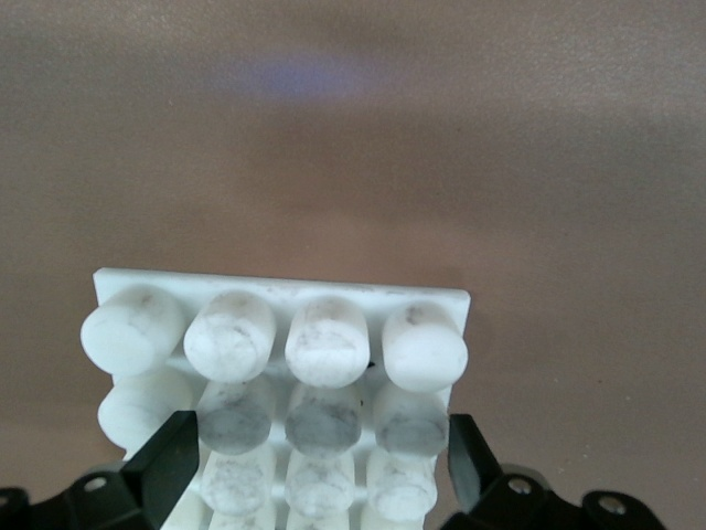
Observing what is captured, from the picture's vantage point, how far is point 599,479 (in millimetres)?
186

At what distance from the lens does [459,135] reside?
0.129 metres

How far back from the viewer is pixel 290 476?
0.159 m

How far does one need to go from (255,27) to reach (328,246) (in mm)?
67

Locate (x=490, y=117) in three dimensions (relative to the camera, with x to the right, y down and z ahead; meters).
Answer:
(0.040, -0.045, 0.127)

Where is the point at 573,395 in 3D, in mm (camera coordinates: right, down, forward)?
(86, 51, 168)

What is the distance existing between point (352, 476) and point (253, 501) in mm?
38

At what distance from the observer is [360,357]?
13.3 centimetres

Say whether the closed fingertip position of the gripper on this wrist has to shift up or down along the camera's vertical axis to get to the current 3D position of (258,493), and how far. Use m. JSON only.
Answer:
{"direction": "down", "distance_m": 0.024}

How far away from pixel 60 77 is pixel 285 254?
3.22 inches

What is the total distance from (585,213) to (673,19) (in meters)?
0.057

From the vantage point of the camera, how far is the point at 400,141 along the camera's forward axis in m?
0.130

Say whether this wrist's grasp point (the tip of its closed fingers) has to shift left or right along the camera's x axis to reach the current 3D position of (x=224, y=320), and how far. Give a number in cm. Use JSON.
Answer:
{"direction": "left", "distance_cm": 2.9}

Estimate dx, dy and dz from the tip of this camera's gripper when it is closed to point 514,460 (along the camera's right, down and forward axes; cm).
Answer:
(7.9, 2.3, 1.8)

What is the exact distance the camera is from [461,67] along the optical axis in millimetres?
122

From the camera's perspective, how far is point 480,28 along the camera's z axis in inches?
4.65

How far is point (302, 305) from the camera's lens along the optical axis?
0.472 feet

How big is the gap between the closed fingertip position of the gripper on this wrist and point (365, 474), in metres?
0.029

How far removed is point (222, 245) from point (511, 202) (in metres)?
0.095

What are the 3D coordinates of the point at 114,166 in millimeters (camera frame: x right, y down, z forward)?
(-74, -31, 131)

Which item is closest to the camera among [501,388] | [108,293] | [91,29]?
[91,29]

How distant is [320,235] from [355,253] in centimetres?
1.3

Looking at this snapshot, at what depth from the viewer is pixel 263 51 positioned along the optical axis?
11.9cm

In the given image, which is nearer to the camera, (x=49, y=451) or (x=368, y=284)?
(x=368, y=284)

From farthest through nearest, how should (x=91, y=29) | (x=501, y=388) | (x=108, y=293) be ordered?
1. (x=501, y=388)
2. (x=108, y=293)
3. (x=91, y=29)

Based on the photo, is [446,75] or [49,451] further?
[49,451]

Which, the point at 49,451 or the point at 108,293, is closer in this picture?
the point at 108,293
